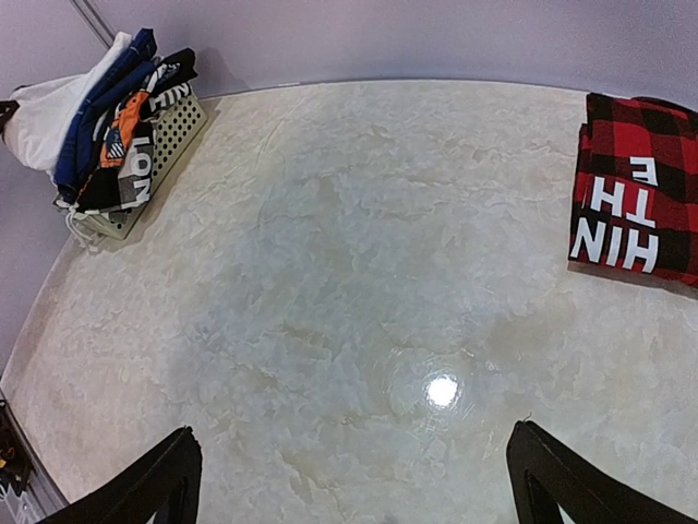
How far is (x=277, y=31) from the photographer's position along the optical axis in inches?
19.77

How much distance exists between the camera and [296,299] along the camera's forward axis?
1.165 feet

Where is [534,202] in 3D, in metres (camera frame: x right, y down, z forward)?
(0.176, -0.055, 0.324)

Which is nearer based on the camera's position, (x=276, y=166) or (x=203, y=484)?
(x=203, y=484)

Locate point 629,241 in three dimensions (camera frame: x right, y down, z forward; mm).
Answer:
(223, -15, 239)

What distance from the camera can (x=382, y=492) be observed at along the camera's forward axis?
0.243 m

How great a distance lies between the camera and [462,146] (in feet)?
1.268

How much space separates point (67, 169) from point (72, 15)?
1.464 feet

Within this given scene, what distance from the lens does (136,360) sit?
382 millimetres

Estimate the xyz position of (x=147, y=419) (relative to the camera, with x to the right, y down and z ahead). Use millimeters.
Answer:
(-220, 172, 337)

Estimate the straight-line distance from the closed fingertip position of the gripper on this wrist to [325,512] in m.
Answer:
0.211

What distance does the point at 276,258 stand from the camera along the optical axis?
38.9 centimetres

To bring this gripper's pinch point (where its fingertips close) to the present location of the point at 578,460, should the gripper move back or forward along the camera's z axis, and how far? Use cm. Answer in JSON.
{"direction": "back", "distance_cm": 2.7}

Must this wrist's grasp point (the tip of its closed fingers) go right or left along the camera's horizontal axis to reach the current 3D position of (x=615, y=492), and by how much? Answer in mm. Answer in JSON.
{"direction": "right", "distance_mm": 52}

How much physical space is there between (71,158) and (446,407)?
54.4 cm

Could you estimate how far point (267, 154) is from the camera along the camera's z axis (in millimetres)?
489

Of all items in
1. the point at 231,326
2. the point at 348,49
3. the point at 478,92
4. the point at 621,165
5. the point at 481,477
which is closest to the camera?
the point at 481,477

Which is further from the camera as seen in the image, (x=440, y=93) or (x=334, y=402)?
(x=440, y=93)

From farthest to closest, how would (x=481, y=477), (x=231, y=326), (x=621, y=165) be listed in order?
1. (x=231, y=326)
2. (x=621, y=165)
3. (x=481, y=477)

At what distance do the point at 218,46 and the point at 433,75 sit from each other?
15.22 inches

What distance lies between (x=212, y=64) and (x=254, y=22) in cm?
16.1

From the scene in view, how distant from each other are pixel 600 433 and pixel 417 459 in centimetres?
14.1

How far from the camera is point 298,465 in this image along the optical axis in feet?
0.892

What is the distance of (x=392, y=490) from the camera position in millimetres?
241

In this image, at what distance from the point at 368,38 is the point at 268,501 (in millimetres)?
564

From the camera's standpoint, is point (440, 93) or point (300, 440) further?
point (440, 93)

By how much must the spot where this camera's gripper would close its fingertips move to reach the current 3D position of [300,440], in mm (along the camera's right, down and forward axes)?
(-43, 97, 190)
